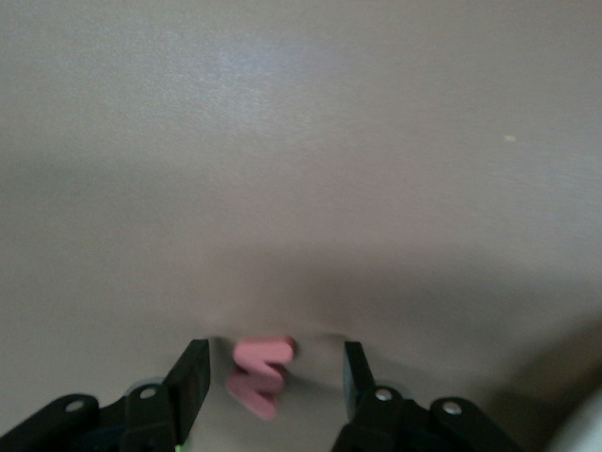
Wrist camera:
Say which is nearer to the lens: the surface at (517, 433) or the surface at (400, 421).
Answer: the surface at (400, 421)
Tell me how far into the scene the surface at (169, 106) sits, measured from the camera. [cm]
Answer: roughly 15.6cm
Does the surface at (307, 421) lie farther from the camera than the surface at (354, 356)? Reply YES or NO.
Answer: YES
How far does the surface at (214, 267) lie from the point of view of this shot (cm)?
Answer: roughly 16.1cm
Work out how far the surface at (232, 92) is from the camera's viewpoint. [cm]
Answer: roughly 15.3cm
